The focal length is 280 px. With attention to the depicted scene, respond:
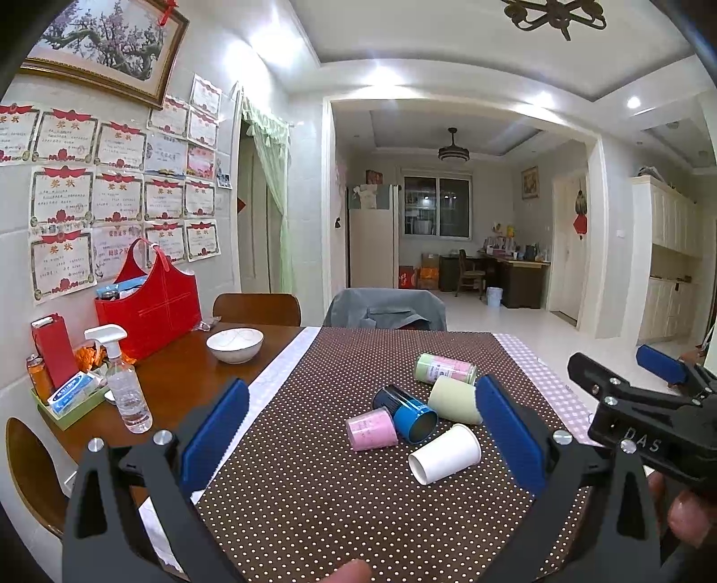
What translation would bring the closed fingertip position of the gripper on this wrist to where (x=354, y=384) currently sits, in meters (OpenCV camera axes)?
(-0.015, 0.148, 0.473)

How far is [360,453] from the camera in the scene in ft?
1.289

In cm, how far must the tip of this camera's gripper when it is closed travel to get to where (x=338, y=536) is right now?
26.7

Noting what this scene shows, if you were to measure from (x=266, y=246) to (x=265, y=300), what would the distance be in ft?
4.824

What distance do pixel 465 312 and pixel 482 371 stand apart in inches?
121.69

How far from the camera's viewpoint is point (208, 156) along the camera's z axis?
1.179m

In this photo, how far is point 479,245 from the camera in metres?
4.914

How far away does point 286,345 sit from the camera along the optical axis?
82.0 cm

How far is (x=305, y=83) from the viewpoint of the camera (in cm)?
198.7

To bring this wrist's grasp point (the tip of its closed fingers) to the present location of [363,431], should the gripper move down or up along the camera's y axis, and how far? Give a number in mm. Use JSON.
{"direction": "down", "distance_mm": 158}

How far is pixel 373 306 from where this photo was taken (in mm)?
1189

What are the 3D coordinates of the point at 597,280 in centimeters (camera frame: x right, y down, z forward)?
(273.7, -25.6, 231.8)

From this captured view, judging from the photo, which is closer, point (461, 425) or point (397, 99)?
point (461, 425)

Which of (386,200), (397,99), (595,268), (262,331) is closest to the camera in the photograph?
(262,331)

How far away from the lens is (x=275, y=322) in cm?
112.4

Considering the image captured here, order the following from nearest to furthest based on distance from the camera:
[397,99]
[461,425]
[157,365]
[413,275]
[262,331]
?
[461,425], [157,365], [262,331], [397,99], [413,275]

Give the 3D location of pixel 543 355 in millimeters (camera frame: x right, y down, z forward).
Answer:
(1733, 497, 2175)

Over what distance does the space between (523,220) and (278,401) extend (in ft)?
16.657

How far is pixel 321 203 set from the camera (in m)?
2.442

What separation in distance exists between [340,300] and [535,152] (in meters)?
4.372

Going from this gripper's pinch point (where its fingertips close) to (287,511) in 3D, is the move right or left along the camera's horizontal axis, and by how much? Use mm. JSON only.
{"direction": "left", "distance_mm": 95}

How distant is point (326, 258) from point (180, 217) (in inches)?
63.10

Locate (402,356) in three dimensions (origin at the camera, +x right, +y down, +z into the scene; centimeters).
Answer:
(11.3, 14.5, 74.1)

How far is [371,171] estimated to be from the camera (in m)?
4.006

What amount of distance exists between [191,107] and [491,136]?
4093 millimetres

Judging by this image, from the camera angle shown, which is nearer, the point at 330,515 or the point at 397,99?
the point at 330,515

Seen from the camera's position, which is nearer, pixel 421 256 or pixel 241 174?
pixel 241 174
